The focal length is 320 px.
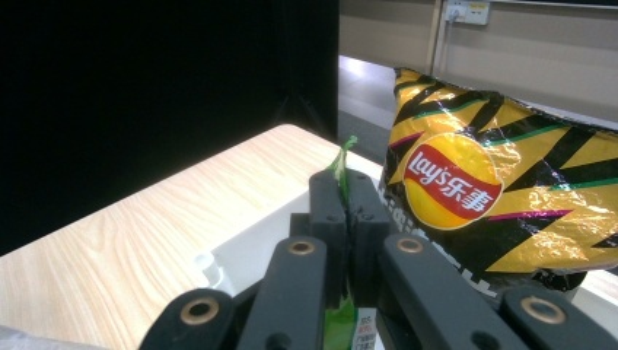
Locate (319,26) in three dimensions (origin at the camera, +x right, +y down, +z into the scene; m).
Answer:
(0.045, -0.571, 1.206)

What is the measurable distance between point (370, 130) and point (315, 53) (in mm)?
673

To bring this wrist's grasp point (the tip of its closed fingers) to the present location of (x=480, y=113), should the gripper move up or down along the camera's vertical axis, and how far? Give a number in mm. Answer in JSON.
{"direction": "up", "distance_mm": 44}

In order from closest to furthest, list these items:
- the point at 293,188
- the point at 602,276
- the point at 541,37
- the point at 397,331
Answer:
the point at 397,331 < the point at 602,276 < the point at 293,188 < the point at 541,37

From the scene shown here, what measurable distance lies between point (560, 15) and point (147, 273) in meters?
1.44

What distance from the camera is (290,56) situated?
1352 millimetres

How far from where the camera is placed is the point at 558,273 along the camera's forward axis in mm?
146

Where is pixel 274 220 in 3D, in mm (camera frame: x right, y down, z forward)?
(-31, 42, 298)

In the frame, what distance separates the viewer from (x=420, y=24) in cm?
143.8

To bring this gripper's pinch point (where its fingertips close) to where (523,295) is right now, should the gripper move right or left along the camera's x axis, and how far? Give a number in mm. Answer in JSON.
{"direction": "right", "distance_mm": 31}

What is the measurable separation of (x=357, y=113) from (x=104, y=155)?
140.4 centimetres

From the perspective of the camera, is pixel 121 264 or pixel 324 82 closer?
pixel 121 264

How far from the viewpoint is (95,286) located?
33.8cm

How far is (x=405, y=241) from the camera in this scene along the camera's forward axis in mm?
71

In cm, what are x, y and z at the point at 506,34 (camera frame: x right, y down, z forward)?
(77.2, -55.3, 122.0)

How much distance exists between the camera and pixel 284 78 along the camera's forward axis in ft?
4.70

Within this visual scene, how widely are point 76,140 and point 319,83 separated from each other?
2.974 ft

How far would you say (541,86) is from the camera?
3.999 feet

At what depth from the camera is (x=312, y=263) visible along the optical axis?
6.5 cm

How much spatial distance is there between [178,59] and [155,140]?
31.1 centimetres

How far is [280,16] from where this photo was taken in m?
1.26

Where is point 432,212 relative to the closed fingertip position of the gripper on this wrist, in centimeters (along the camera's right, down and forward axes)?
(6.6, 1.3, 7.8)

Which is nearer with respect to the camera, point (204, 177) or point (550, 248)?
point (550, 248)

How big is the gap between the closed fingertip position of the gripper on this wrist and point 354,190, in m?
0.02

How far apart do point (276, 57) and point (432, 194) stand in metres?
1.33

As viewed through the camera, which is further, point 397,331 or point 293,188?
point 293,188

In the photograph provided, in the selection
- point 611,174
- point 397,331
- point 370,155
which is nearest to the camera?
point 397,331
